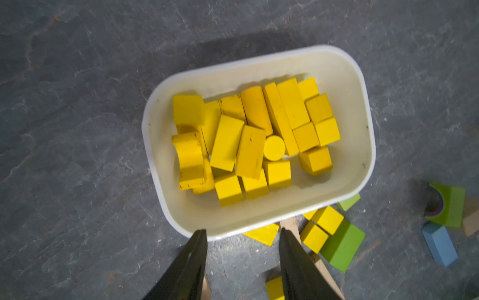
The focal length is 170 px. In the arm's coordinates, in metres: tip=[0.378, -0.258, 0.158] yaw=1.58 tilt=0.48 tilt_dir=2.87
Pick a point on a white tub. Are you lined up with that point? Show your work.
White tub: at (368, 144)
Spot straight below the gripper: (228, 188)
Error right in the image: about 0.161 m
Error up in the image: about 0.051 m
Image right, in the arm's axes = (cos(yaw), sin(yaw)) = (cos(1.58), sin(1.58)) = (-0.009, 1.000)
Image up, in the arm's axes = (-sin(yaw), cos(yaw)) = (-1.000, -0.009)
Move = error right * image right + error up * image up = 0.161 * (-0.009, 1.000) + 0.051 * (-1.000, -0.009) = (-0.052, 0.161) m
New position = tip + move = (0.378, -0.258) + (-0.052, 0.161) = (0.326, -0.097) m
Distance to move = sqrt((-0.052)^2 + 0.161^2) = 0.169 m
Lined up (within 0.02 m)? 0.169 >= 0.02, so no
